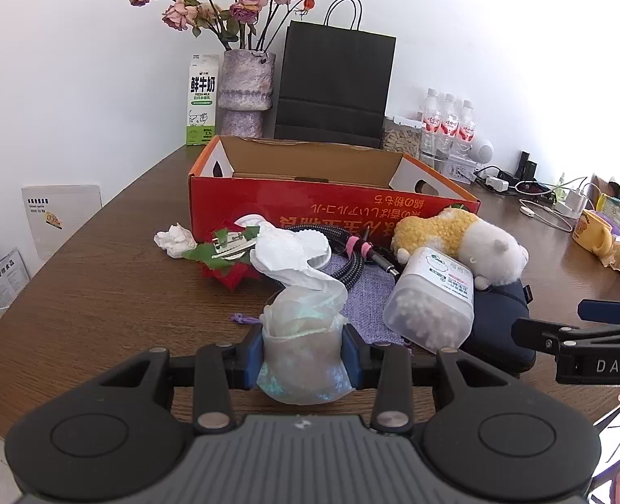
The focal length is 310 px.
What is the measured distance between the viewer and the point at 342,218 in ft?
1.011

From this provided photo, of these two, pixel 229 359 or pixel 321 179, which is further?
pixel 321 179

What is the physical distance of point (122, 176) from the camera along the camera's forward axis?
805mm

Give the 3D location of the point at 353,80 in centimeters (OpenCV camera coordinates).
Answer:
(10.3, -39.9, 62.6)

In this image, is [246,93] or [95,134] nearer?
[246,93]

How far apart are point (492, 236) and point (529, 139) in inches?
35.34

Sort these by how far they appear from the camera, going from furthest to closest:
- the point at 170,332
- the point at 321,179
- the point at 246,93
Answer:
the point at 246,93
the point at 321,179
the point at 170,332

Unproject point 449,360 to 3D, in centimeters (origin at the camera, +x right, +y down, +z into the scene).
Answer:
(4.5, 3.5, 8.7)

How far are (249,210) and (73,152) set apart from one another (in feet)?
2.913

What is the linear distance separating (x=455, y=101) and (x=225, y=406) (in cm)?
91.9

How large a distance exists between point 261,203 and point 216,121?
0.524 m

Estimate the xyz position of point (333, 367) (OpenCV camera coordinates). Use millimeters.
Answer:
(11, 52, 131)

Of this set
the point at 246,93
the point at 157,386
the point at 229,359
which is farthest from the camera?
the point at 246,93

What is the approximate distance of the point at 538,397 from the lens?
0.055 metres

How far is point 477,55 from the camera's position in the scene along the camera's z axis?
66.9 centimetres

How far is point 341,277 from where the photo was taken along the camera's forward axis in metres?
0.250

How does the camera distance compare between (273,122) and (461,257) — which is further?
(273,122)

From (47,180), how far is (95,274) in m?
0.955

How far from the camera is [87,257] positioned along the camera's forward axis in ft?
0.825

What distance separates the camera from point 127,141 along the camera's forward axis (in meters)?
0.751

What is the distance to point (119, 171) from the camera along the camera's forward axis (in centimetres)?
79.6

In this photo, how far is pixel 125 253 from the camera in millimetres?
267

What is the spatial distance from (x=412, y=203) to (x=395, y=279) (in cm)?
10.1
